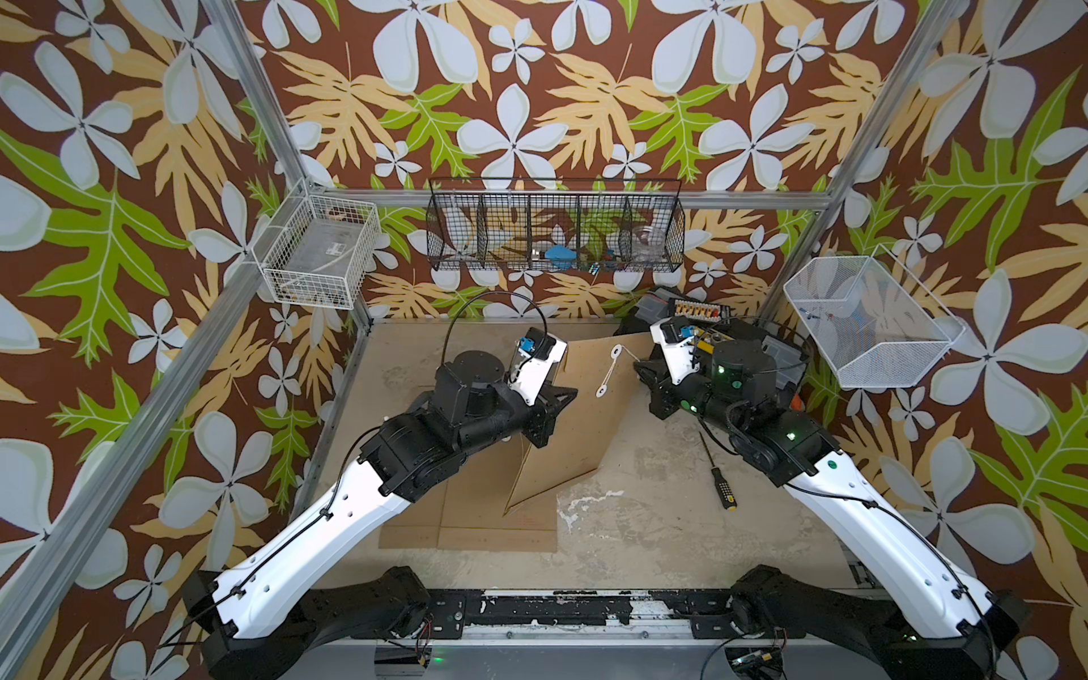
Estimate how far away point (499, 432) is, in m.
0.503
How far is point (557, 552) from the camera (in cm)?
83.2
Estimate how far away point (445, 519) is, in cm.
86.4
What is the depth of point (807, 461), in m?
0.461
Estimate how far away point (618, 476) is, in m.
0.932
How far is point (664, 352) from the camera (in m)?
0.589
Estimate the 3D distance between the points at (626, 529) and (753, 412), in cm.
46.6
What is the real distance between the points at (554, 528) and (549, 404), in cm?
44.7
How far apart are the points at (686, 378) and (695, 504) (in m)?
0.426
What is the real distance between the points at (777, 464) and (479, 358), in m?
0.362
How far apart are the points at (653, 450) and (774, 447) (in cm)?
50.9
